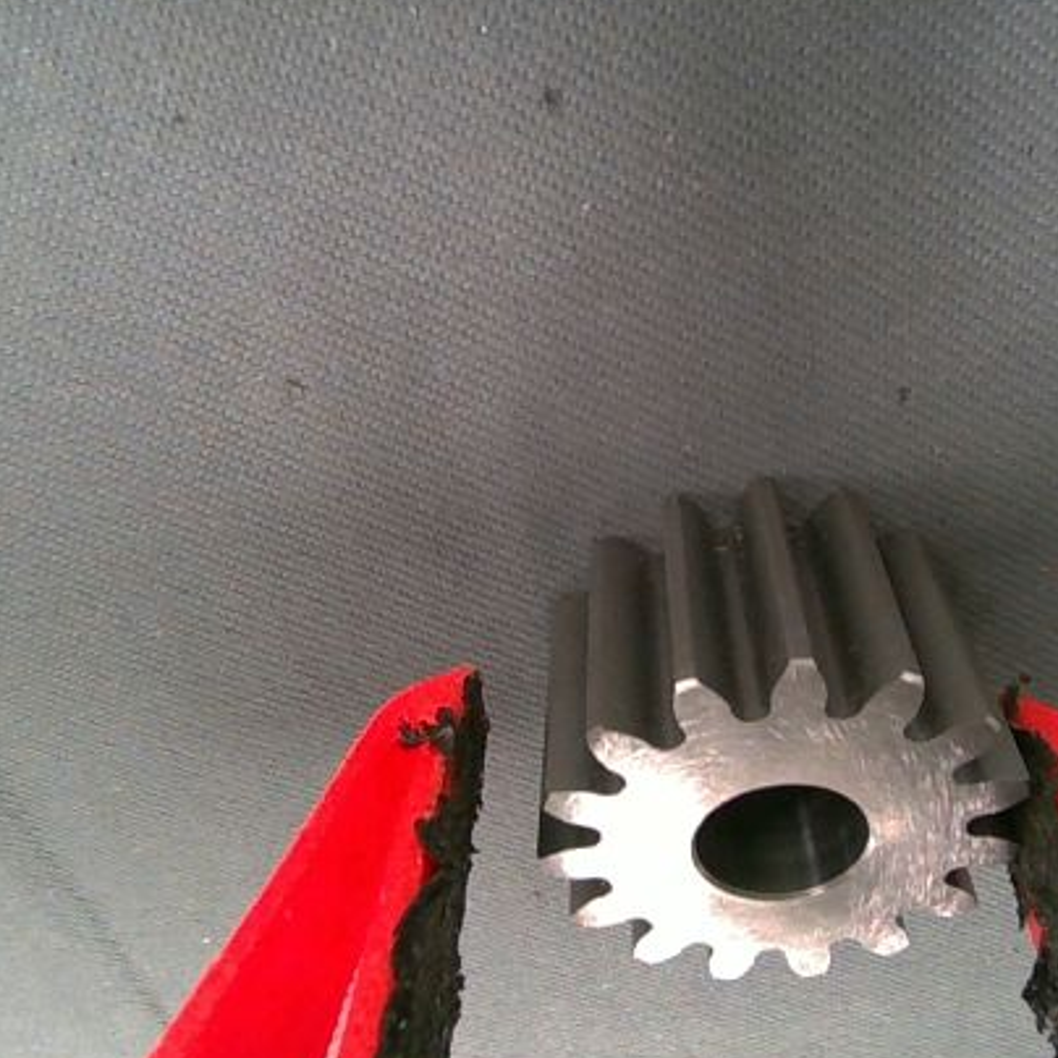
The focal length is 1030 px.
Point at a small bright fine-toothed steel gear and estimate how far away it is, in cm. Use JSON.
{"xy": [779, 752], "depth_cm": 7.9}
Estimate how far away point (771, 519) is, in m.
0.094
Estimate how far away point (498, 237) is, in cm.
8.6
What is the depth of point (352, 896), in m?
0.068
